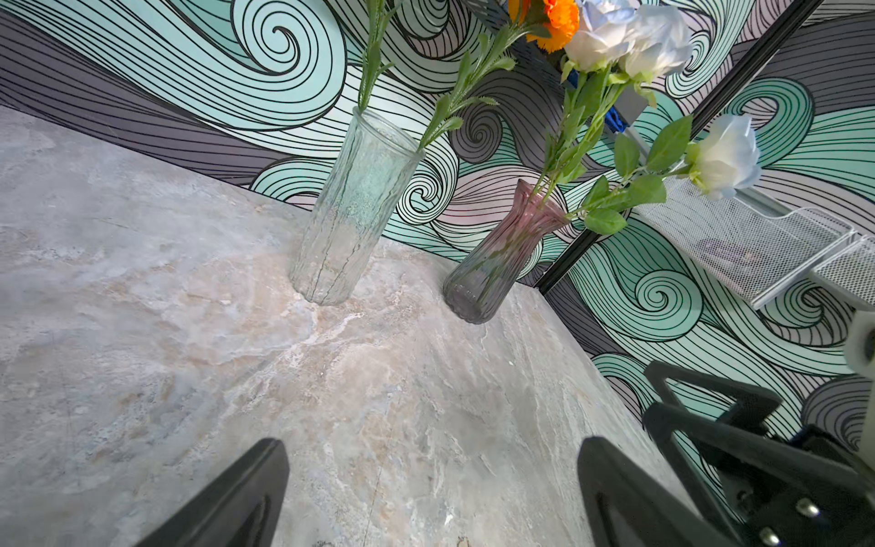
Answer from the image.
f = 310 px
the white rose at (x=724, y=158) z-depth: 0.331 m
